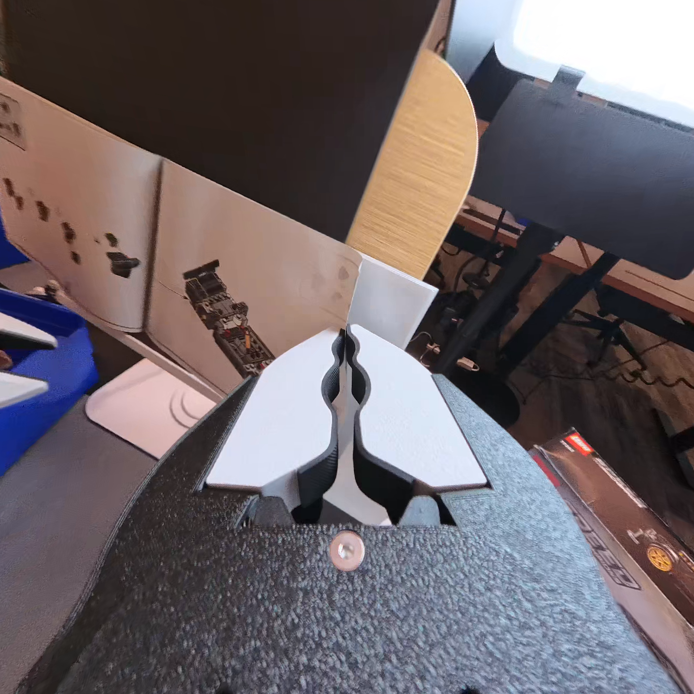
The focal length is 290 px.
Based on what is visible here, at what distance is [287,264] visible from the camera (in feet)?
0.53

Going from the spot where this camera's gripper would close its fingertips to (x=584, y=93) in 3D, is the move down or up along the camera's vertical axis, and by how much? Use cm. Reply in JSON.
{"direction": "up", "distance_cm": 15.4}

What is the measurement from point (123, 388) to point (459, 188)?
415 millimetres

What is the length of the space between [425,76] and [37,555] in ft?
1.42

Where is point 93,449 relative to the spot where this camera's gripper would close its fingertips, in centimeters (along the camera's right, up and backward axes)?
(-26.8, -11.7, -16.4)

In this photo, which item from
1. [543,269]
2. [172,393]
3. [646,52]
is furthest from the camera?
[543,269]

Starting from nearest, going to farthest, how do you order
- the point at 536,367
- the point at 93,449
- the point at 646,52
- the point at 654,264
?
the point at 646,52 < the point at 654,264 < the point at 93,449 < the point at 536,367

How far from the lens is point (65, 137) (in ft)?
0.59

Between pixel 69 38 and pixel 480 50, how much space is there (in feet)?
0.81

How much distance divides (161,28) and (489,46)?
187mm

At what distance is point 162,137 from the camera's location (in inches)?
6.94

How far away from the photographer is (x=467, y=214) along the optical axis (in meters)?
1.20

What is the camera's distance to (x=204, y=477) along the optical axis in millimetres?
65

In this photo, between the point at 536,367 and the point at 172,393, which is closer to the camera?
the point at 172,393

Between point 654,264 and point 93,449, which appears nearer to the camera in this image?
point 654,264

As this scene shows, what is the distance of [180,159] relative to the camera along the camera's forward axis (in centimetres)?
17.7

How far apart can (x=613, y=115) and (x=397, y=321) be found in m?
0.19

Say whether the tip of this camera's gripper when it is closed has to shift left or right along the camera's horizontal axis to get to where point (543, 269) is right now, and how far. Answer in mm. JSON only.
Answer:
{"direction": "right", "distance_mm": 1960}

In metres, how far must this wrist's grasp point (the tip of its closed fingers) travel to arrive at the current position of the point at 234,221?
0.09

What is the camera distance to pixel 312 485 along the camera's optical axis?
7.0cm

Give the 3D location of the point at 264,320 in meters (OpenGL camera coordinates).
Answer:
(-0.050, 0.016, -0.176)

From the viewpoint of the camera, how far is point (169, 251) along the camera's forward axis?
19.3 centimetres

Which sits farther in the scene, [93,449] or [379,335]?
[93,449]

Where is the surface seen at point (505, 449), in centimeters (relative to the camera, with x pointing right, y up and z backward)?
(3.9, -2.5, -7.2)

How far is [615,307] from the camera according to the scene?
1219 millimetres

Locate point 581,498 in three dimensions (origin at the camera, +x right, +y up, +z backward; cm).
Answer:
(20.3, -13.1, -25.2)

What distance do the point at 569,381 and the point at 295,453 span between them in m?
2.31
